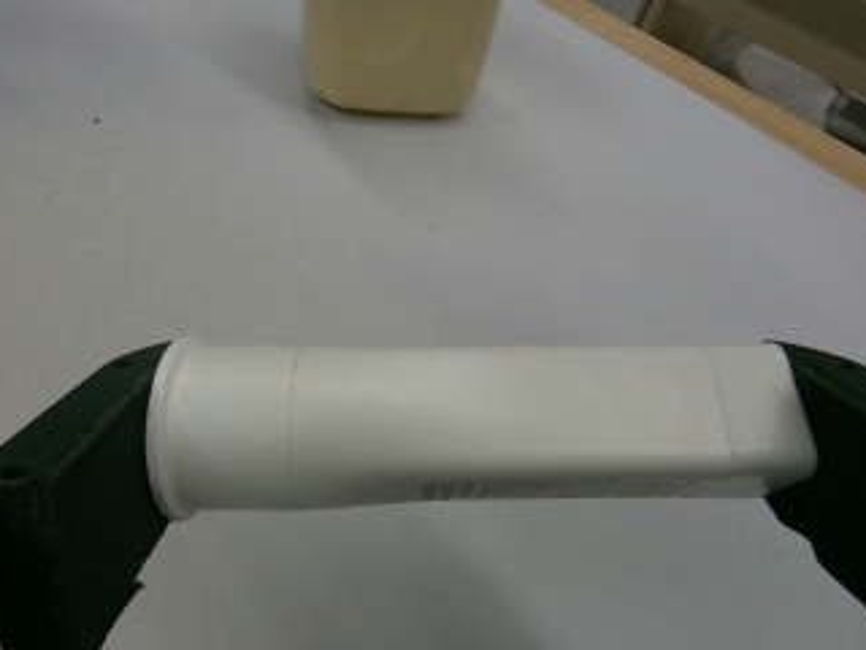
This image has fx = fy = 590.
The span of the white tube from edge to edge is 1.8 centimetres.
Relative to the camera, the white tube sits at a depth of 6.9 centimetres.
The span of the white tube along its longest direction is 7.9 centimetres.
